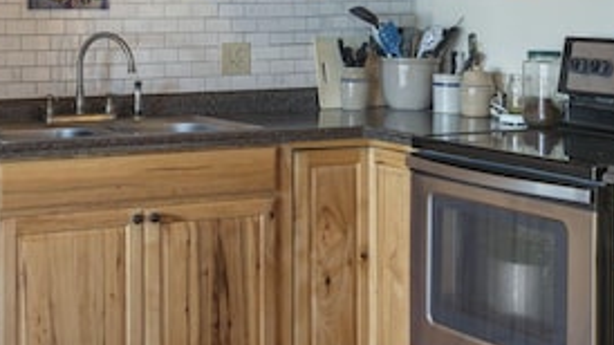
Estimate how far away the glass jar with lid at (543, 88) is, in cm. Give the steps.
Edges: (541, 50), (541, 126)
Physical size ≈ 23.6 cm
Size in the image = 126 - 50 = 76 px
Focal length ≈ 1340 px
Distance from the camera = focal length · physical size / size in the image = 1340 · 23.6 / 76 = 416.1 cm
